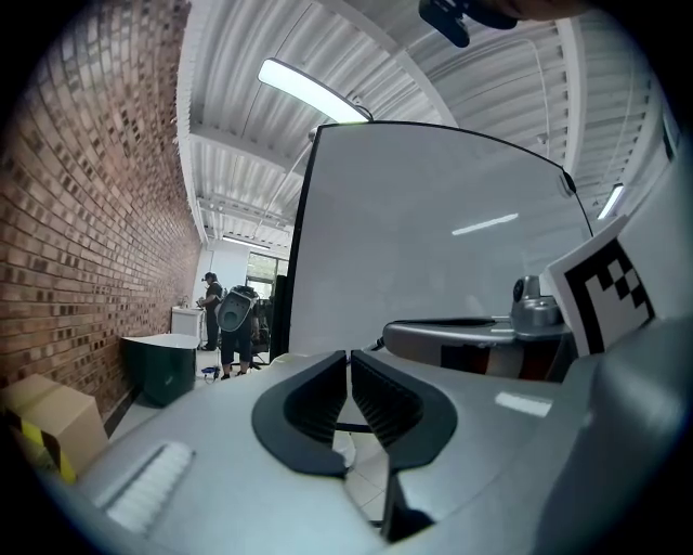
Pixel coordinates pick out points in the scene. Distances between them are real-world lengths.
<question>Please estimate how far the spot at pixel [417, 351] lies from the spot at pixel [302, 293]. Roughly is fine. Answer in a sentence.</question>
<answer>The distance from the spot at pixel [417, 351] to the spot at pixel [302, 293] is 279 mm.</answer>
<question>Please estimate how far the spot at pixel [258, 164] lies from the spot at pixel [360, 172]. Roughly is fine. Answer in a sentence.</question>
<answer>The distance from the spot at pixel [258, 164] to the spot at pixel [360, 172] is 2353 mm.</answer>
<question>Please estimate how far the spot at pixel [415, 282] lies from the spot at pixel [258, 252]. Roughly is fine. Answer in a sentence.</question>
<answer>The distance from the spot at pixel [415, 282] to the spot at pixel [258, 252] is 4000 mm.</answer>
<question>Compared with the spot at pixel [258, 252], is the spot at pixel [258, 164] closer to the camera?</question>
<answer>Yes.</answer>
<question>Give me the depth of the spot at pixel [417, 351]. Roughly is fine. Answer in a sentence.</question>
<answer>The spot at pixel [417, 351] appears at a camera distance of 112 mm.</answer>
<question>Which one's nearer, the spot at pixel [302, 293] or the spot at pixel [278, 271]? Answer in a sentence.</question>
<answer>Comparing the spot at pixel [302, 293] and the spot at pixel [278, 271], the smaller distance from the camera belongs to the spot at pixel [302, 293].</answer>
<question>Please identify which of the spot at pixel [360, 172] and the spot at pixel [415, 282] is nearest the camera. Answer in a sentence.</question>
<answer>Out of the spot at pixel [360, 172] and the spot at pixel [415, 282], closest to the camera is the spot at pixel [415, 282].</answer>
